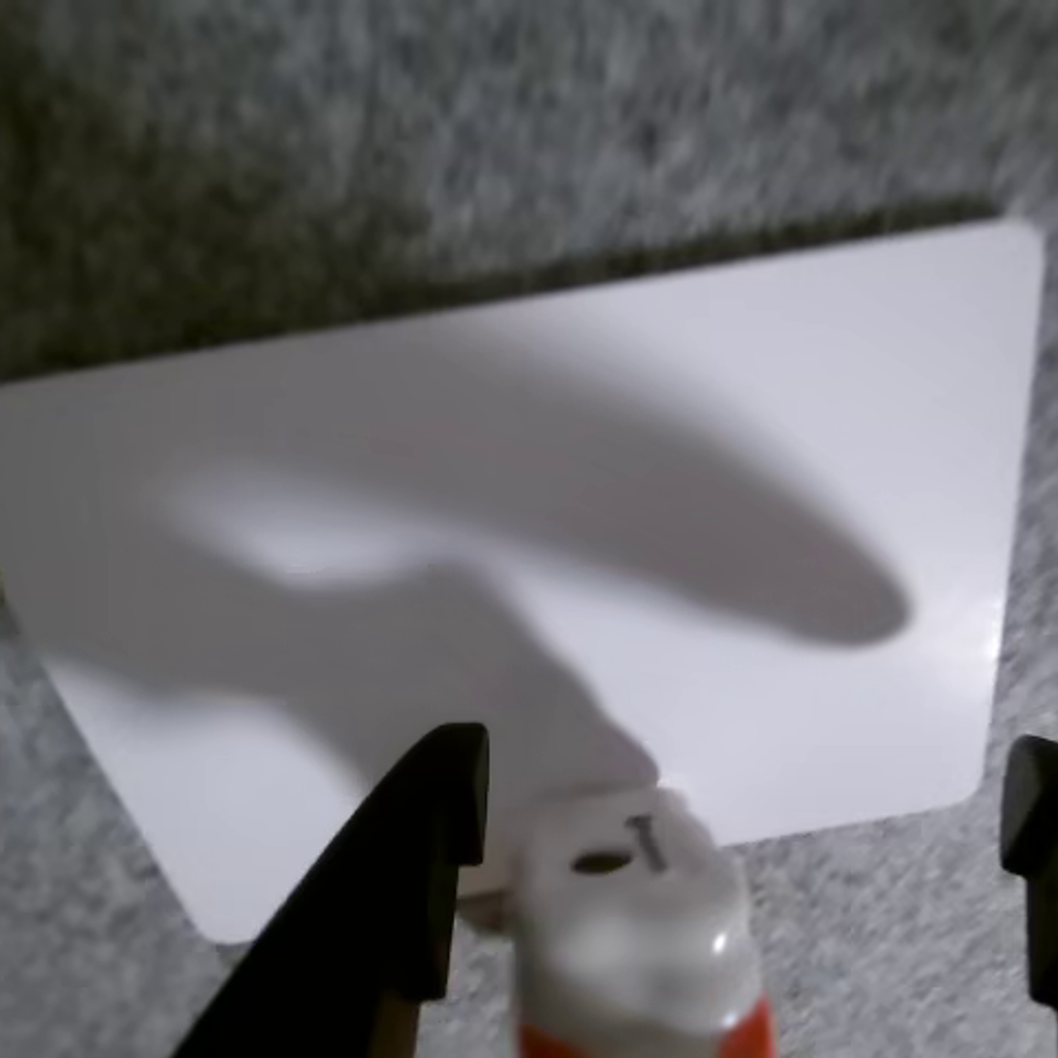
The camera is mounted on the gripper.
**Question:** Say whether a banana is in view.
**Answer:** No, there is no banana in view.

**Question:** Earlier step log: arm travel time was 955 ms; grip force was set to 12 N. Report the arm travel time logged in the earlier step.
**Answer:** 955 ms

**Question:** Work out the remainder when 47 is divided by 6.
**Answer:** The remainder is 5.

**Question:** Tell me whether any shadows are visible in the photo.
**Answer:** Yes, there are shadows in the photo.

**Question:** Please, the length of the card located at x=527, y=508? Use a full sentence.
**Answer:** Tip to tip, the card located at x=527, y=508 measures about 18.5 cm.

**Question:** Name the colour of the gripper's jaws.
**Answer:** The gripper's jaws are black.

